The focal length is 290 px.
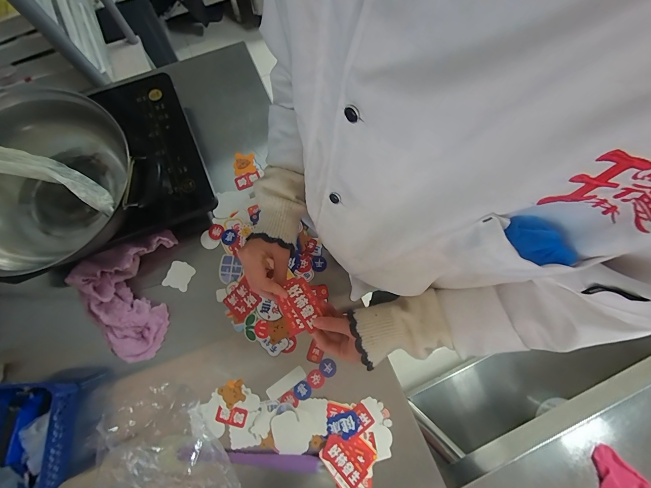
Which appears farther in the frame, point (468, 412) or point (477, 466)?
point (468, 412)

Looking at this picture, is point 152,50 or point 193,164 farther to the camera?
point 152,50

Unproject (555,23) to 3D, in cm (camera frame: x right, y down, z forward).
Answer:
(10.7, -10.3, 13.6)

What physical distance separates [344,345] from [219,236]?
0.998ft

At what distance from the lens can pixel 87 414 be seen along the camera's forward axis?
0.487 meters

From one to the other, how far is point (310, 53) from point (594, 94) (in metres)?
0.192

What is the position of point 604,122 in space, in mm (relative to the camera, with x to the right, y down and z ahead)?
(140, -61, 146)

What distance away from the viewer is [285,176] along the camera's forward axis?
0.380 metres

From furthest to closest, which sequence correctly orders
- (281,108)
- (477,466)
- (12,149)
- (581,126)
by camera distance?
(477,466)
(12,149)
(281,108)
(581,126)

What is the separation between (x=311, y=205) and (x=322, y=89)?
5.41 inches

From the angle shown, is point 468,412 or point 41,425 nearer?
point 41,425

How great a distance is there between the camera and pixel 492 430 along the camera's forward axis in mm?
1112

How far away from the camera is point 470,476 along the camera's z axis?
19.38 inches

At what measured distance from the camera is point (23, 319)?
0.554 metres

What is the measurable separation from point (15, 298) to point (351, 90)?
0.747 metres

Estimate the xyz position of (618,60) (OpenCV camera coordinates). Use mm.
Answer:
(133, -84, 133)

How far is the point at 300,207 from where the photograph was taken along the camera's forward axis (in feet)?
1.276

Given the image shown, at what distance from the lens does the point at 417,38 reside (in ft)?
0.583

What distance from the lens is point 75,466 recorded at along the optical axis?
0.455 meters

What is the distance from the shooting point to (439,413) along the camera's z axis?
111.9cm

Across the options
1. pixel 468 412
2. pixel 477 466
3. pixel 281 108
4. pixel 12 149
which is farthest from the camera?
pixel 468 412

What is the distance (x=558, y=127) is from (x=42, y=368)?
775mm
